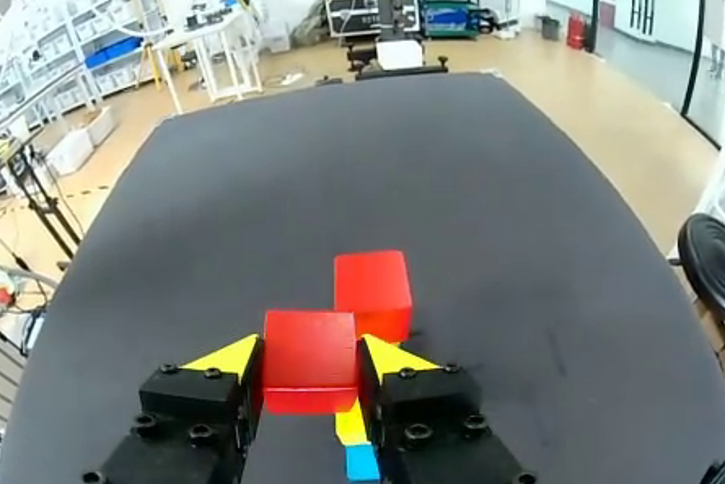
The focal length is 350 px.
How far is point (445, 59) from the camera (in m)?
2.268
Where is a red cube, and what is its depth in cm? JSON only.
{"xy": [372, 287], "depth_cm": 13.5}
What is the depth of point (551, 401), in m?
0.171
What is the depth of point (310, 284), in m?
0.287
